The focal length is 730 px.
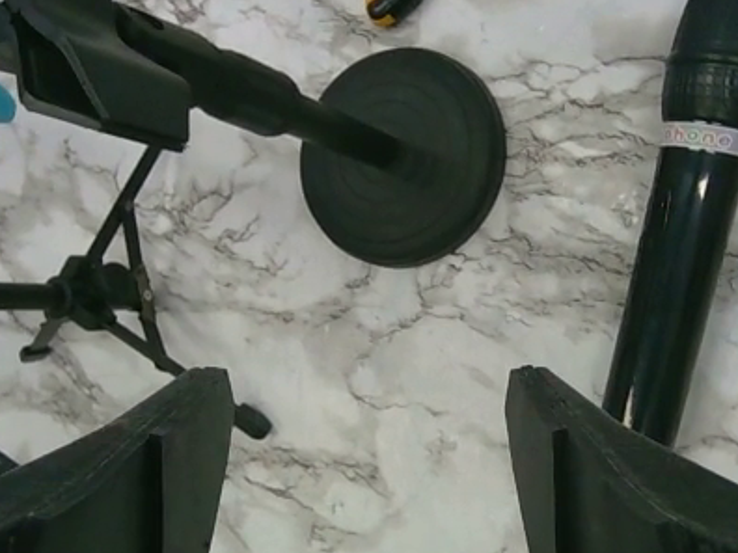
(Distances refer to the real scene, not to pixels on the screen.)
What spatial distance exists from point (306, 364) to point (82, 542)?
320mm

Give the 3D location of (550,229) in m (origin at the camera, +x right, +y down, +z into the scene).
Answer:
(0.084, -0.021, 0.337)

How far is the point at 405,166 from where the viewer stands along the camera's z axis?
1.162 feet

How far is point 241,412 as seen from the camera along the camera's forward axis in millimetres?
406

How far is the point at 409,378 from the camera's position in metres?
0.37

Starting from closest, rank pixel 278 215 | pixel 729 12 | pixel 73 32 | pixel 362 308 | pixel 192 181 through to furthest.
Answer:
pixel 73 32 < pixel 729 12 < pixel 362 308 < pixel 278 215 < pixel 192 181

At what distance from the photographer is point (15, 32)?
0.17m

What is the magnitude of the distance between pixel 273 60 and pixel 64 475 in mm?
359

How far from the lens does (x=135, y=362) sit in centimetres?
45.8

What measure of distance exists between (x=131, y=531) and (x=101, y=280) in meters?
0.32

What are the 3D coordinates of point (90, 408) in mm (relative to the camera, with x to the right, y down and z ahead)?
(-179, 85, 475)

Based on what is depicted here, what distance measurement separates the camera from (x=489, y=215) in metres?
0.35

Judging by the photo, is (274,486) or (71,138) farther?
(71,138)

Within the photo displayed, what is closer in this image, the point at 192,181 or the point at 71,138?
the point at 192,181

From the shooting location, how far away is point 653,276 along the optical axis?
0.931ft

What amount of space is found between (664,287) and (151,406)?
0.731 feet

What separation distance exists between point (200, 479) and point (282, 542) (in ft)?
0.98

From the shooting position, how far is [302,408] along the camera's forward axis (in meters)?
0.40

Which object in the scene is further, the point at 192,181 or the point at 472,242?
the point at 192,181

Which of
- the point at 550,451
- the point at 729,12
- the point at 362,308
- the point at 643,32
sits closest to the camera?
the point at 550,451

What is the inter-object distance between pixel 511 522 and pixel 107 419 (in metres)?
0.27

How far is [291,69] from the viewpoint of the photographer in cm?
41.1

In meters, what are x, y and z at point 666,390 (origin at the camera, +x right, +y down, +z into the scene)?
(0.117, 0.045, 0.283)
